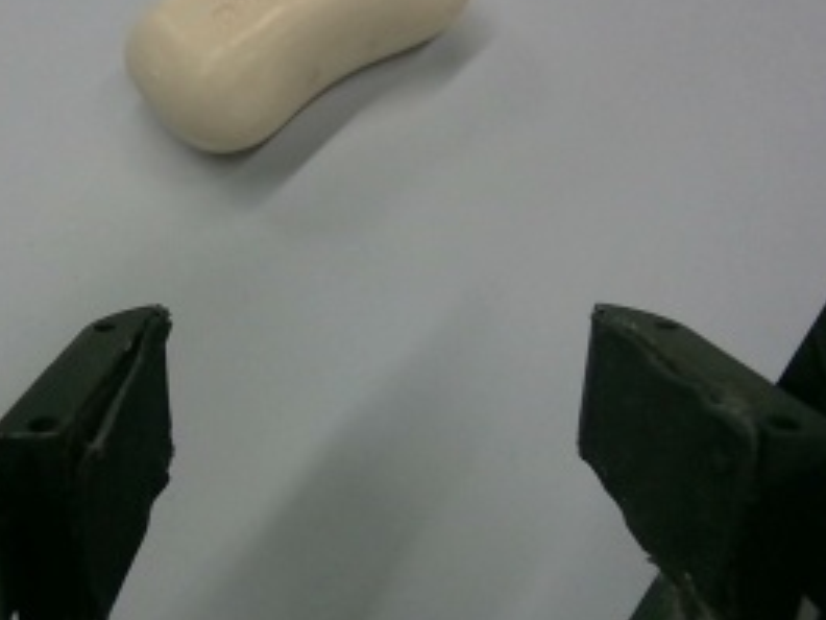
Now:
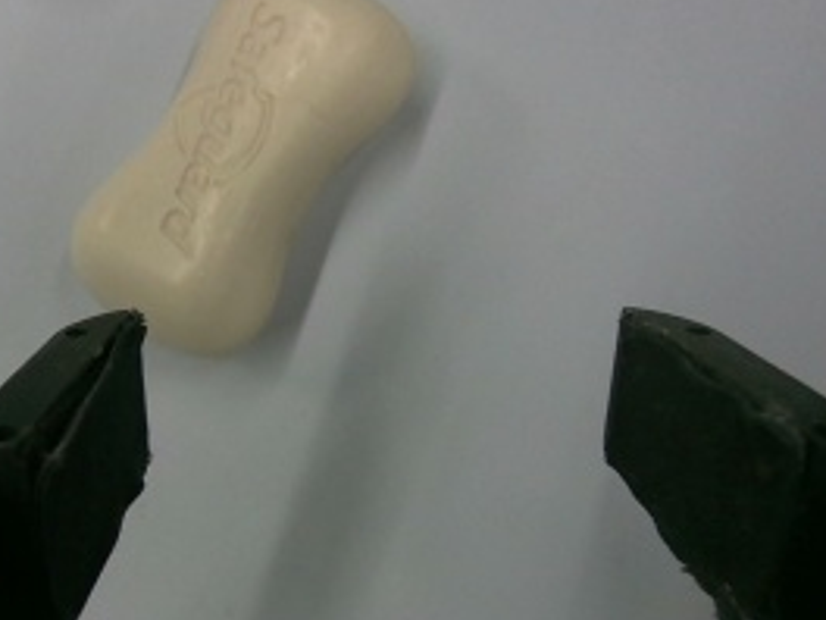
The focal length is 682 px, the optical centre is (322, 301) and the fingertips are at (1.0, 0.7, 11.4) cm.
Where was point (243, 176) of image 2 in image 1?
[295, 4]
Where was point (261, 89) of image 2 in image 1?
out of view
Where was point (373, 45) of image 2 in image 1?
out of view
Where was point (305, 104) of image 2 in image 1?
out of view
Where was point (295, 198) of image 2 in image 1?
[330, 44]
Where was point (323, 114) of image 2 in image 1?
out of view
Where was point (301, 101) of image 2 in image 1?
out of view
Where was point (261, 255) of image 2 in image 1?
[284, 71]
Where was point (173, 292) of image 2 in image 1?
[198, 68]
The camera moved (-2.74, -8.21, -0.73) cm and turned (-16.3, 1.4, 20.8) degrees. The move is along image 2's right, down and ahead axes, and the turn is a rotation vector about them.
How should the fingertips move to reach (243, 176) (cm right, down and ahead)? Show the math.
Match in image 1: (295, 4)
Lens distortion: small
Corrected for the turn = (295, 4) rotated by (16.3, -1.4, -20.8) degrees = (109, -224)
Disparity in y = -224 - 176 = -400 px
Pixels from centre = -224 - 301 = -525 px
Depth = (focal length * move down - pixels from centre * move ahead) / disparity = (682 * (-8.21) - (-525) * (-0.73)) / (-400) = (-5599.22 - 383.25) / (-400) = -5982.47 / (-400) = 15.0 cm
Right of the camera = (x - centre x) * depth / focal length = (243 - 322) * 15.0 / 682 = -1.7 cm
Down from the camera = (y - centre y) * depth / focal length = (176 - 301) * 15.0 / 682 = -2.7 cm
Offset = (right, down, depth) - fingertips = (-1.7, -2.7, 15.0) - (1.0, 0.7, 11.4) = (-2.7, -3.4, 3.6) cm
If I closed now, would that point be between the fingertips? no
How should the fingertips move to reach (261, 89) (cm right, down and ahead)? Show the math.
Match in image 1: out of view, so can't triangulate
Depth: about 15.0 cm
Right of the camera = (x - centre x) * depth / focal length = (261 - 322) * 15.0 / 682 = -1.3 cm
Down from the camera = (y - centre y) * depth / focal length = (89 - 301) * 15.0 / 682 = -4.7 cm
Offset = (right, down, depth) - fingertips = (-1.3, -4.7, 15.0) - (1.0, 0.7, 11.4) = (-2.3, -5.4, 3.6) cm
If I closed now, would that point be between the fingertips? no
